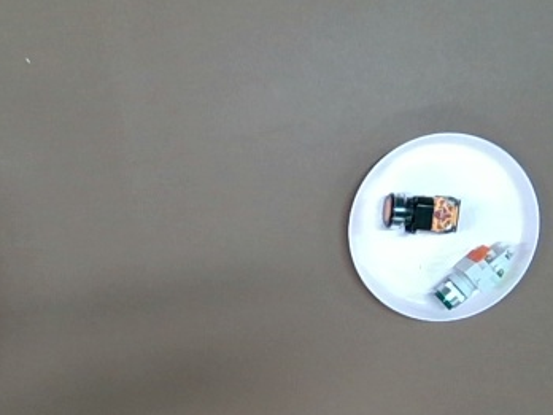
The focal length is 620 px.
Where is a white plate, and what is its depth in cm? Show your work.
Pixel: (402, 267)
Edge pixels: (348, 227), (539, 227)
Apparent span = 539 - 348 = 191 px
Actual span ≈ 18.5 cm
Distance = focal length * actual span / apparent span = 620 * 18.5 / 191 = 60.1 cm
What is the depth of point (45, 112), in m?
0.620
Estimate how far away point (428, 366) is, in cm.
64.8
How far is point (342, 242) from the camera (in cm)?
62.8
